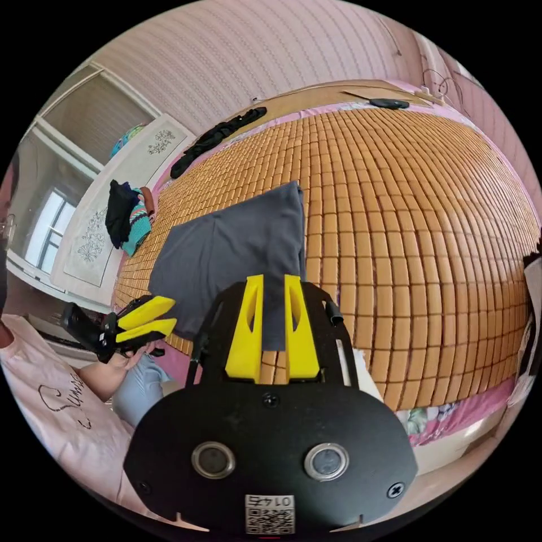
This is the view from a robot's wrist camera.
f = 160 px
I'm trying to tell which is farther from the camera, the gray short sleeve or pixel [330, 269]. Reply in plain English. (Use "none" if it's out of view.) -> That would be the gray short sleeve.
